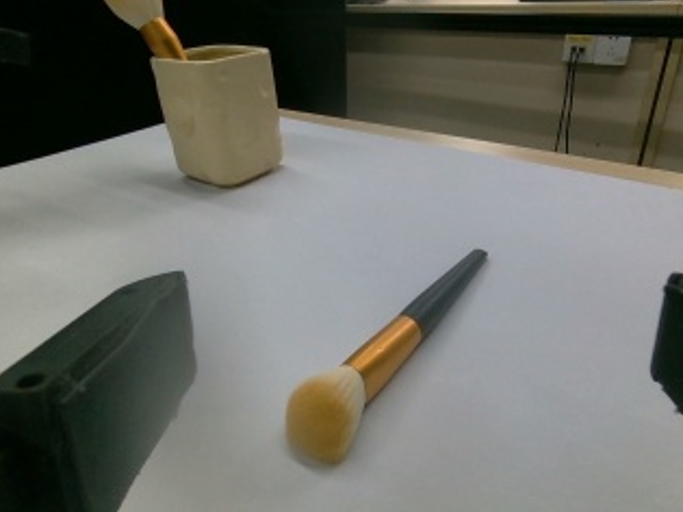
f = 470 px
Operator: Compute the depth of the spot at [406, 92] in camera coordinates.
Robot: 64.5 inches
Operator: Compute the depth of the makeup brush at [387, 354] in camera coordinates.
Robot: 8.2 inches
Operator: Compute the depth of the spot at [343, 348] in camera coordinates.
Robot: 9.3 inches
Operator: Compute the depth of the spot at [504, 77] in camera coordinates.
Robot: 55.6 inches
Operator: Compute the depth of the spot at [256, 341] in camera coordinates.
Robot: 9.7 inches
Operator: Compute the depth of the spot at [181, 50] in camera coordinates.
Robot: 16.1 inches
